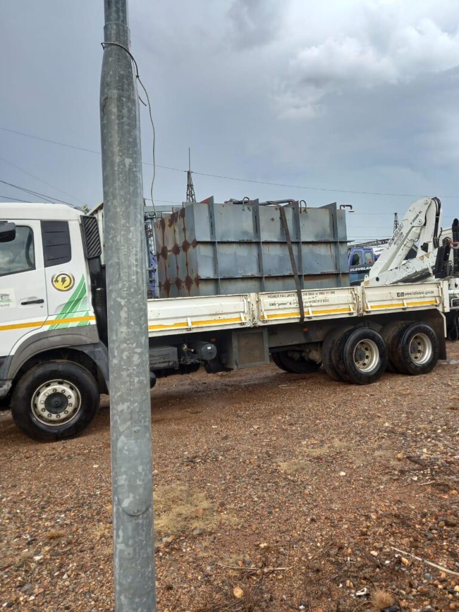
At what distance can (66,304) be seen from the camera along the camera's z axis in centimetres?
533

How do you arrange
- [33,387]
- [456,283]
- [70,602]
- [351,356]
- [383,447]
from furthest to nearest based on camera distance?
[456,283], [351,356], [33,387], [383,447], [70,602]

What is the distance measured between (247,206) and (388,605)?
5714 millimetres

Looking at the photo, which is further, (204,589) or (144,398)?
(204,589)

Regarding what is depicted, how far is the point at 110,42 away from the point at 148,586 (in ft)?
6.27

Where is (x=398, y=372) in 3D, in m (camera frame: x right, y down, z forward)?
(2.96, 1.15, 7.78)

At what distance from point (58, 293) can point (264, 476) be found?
319cm

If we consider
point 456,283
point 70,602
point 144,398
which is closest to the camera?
point 144,398

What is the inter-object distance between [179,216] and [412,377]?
4.71 metres

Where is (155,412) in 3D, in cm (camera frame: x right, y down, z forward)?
(-108, 155, 647)

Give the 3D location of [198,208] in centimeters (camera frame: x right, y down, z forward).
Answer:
(-46, -144, 655)

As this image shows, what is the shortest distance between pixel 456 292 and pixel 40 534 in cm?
1093

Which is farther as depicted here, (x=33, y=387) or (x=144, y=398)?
(x=33, y=387)

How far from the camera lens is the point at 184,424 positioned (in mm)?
5660

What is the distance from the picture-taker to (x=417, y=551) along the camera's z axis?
2.60 m

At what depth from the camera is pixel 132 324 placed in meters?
1.55

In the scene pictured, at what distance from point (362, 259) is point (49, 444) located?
11.3m

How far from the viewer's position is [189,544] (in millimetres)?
2830

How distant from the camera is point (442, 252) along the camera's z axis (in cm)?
969

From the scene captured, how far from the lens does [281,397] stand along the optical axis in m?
6.86

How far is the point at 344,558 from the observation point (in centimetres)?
258

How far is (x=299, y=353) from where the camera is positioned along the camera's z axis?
8008 millimetres
